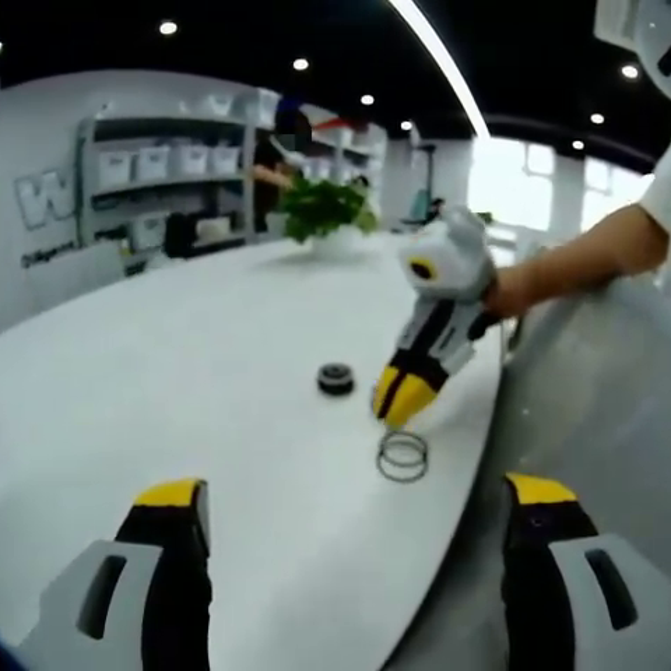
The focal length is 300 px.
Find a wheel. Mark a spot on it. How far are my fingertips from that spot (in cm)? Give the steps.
Where the fingertips would meet: pixel (356, 484), depth ~ 11.6 cm
Wheel: pixel (337, 379), depth ~ 32.8 cm
Ahead = object depth - fingertip depth = 32.8 - 11.6 = 21.2 cm
Right of the fingertips ~ -1.5 cm
Down from the fingertips ~ -2.0 cm
Distance = sqrt(ahead**2 + right**2 + down**2) = sqrt(21.2**2 + (-1.5)**2 + (-2.0)**2) = 21.3 cm
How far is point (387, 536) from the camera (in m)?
0.18
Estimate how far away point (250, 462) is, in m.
0.24
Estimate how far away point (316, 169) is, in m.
3.25
